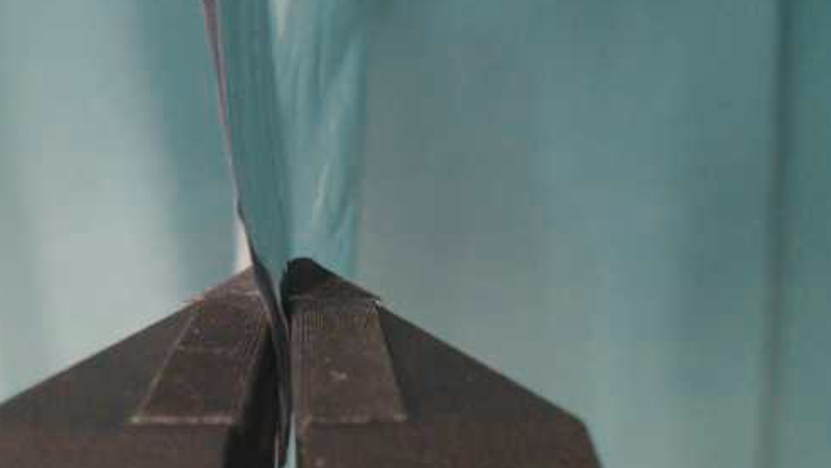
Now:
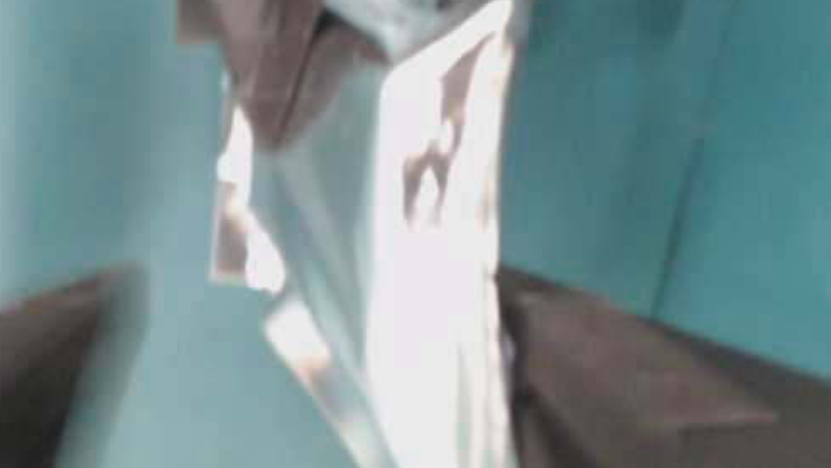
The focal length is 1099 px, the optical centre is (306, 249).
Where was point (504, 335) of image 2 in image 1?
moved
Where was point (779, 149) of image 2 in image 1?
out of view
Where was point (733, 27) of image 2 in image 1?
out of view
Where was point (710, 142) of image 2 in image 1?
out of view
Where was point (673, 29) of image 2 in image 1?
out of view
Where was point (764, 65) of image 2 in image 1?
out of view
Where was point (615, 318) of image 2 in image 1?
on the gripper
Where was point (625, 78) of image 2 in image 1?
out of view
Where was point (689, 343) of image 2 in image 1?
on the gripper
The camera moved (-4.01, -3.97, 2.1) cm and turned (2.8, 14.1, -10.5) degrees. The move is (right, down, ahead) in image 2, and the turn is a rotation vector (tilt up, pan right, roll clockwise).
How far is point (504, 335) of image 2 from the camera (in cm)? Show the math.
In image 1: it moved, so can't triangulate
Depth by eye ~ 13.6 cm
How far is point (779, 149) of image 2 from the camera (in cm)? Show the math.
In image 1: out of view, so can't triangulate
Depth by eye ~ 31.3 cm
